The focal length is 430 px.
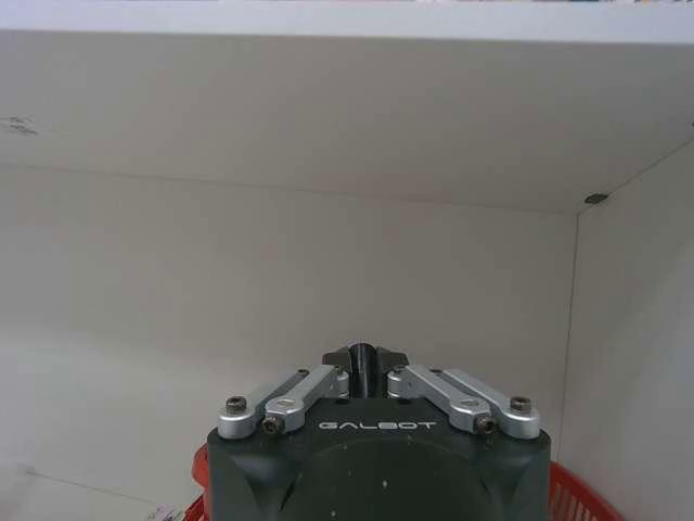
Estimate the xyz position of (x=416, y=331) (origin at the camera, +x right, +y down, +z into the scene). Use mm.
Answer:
(59, 52, 334)

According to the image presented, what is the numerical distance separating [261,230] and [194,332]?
4.16 inches

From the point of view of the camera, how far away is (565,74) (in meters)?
0.152

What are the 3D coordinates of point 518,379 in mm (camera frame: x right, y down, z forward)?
(134, 86, 319)

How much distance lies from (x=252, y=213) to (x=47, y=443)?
281 mm

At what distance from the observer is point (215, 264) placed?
369 mm

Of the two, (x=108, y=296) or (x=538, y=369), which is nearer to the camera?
(x=538, y=369)

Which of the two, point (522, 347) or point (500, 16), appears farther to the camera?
point (522, 347)

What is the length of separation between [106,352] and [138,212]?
0.424ft

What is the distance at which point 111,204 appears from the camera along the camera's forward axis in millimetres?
389

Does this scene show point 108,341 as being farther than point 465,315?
Yes

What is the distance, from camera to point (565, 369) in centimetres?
30.9

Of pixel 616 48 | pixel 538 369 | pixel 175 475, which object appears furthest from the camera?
pixel 175 475

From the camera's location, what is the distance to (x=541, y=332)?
1.038 feet

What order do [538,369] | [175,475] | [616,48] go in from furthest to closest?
[175,475] > [538,369] > [616,48]

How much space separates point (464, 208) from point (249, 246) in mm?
181

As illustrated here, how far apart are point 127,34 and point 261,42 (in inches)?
2.23

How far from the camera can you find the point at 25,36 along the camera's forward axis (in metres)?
0.183

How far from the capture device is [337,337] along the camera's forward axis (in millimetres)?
348

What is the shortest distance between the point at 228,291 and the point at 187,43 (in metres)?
0.228

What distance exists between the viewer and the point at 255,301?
360 mm

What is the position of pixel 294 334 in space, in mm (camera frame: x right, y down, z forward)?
(-39, 58, 352)

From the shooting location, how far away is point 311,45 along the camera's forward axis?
0.520 feet
